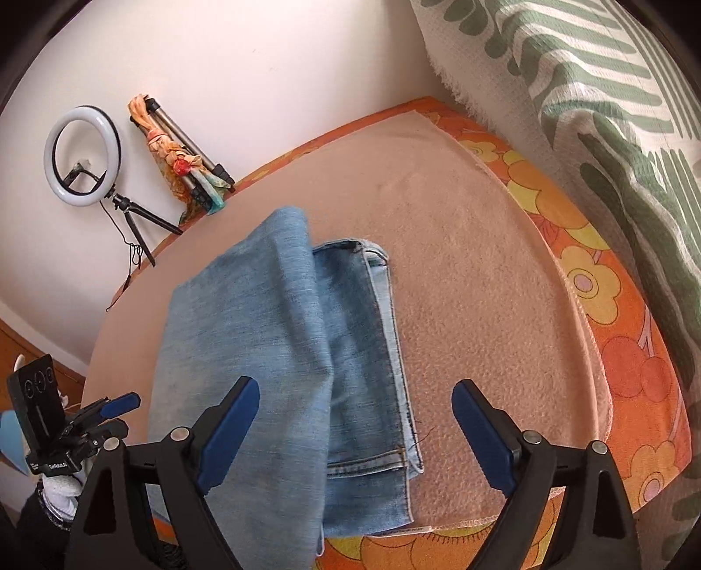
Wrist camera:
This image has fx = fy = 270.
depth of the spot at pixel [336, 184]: 329 mm
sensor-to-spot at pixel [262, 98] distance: 397 mm
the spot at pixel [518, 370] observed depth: 138 mm
